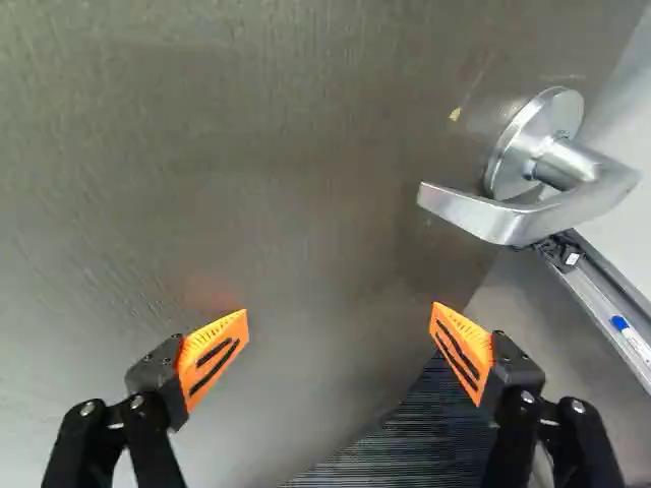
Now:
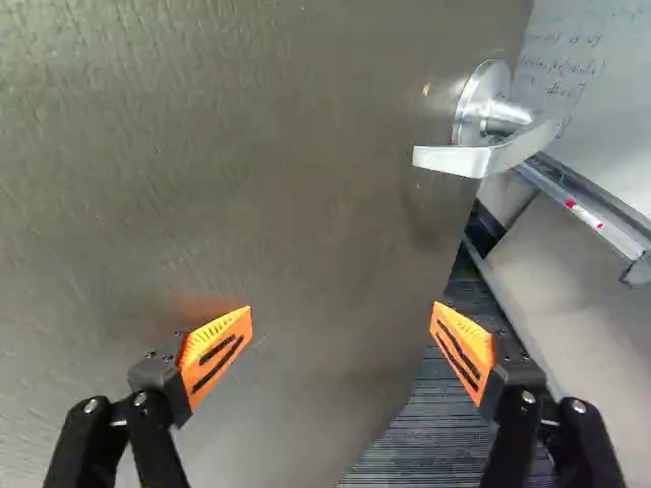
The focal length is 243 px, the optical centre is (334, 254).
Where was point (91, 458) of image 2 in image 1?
on the gripper
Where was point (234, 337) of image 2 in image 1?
moved
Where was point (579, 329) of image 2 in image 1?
[496, 297]
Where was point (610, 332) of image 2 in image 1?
[517, 298]
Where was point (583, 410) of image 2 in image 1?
on the gripper
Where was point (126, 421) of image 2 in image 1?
on the gripper
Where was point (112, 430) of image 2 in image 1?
on the gripper
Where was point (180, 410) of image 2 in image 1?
on the gripper
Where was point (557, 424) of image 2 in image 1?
on the gripper
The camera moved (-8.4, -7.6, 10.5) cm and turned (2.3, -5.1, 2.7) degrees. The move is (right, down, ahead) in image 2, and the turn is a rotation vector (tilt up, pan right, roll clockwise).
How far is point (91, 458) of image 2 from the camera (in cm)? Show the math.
Match in image 1: it moves with the camera, so can't triangulate
Estimated depth: about 7.9 cm
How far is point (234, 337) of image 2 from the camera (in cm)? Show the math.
Match in image 1: it moved, so can't triangulate
Estimated depth: about 16.5 cm
